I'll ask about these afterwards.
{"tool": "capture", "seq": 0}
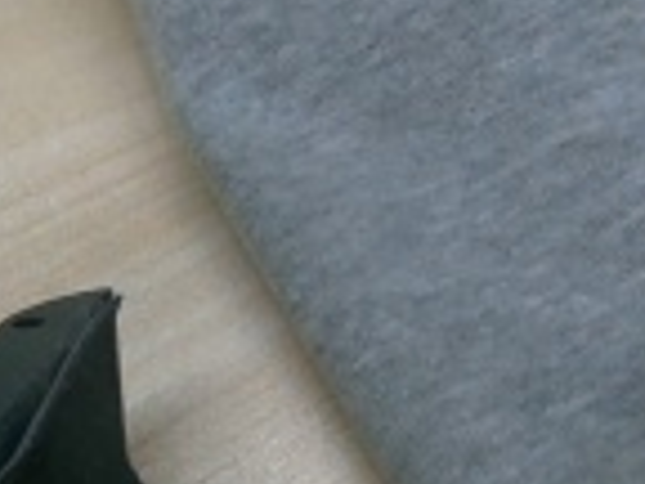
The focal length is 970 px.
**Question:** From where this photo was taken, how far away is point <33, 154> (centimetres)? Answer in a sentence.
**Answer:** The distance between the camera and point <33, 154> comes out to 12.9 cm.

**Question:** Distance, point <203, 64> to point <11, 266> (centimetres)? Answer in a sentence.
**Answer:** Taking depth into account, point <203, 64> and point <11, 266> are 3.4 cm apart.

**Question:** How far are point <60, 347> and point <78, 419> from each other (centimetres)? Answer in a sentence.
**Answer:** The straight-line distance between point <60, 347> and point <78, 419> is 0.6 cm.

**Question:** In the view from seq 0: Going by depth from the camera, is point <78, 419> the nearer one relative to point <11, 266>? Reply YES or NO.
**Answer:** YES

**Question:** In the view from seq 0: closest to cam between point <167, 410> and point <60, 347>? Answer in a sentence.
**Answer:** Between point <60, 347> and point <167, 410>, the nearer to the camera turns out to be point <60, 347>.

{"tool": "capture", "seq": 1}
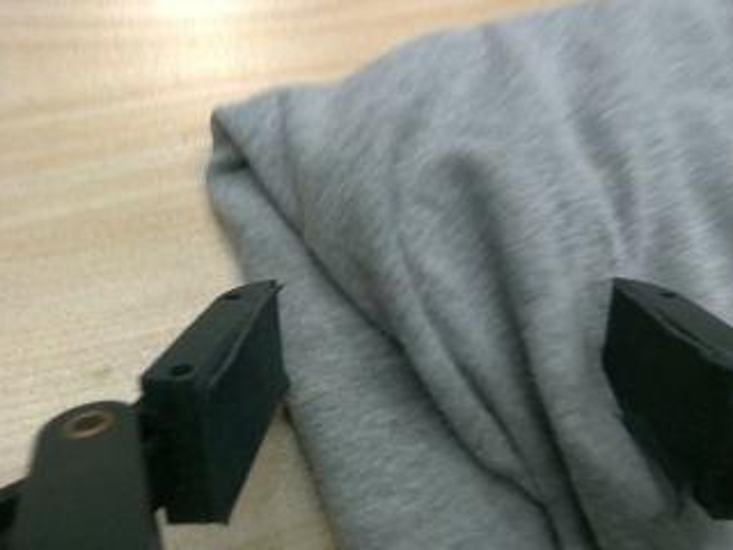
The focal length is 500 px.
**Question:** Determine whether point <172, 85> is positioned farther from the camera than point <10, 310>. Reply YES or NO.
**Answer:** YES

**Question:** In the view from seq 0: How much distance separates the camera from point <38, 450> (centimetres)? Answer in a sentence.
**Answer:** Along the camera's viewing axis, point <38, 450> is 6.9 cm out.

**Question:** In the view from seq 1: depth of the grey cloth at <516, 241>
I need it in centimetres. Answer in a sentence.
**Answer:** The grey cloth at <516, 241> appears at a camera distance of 9.9 cm.

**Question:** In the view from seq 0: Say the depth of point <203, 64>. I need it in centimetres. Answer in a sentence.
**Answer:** Point <203, 64> is at a depth of 12.1 cm.

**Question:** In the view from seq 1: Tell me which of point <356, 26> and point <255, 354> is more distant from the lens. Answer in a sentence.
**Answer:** Comparing point <356, 26> with point <255, 354>, the object at greater depth is point <356, 26>.

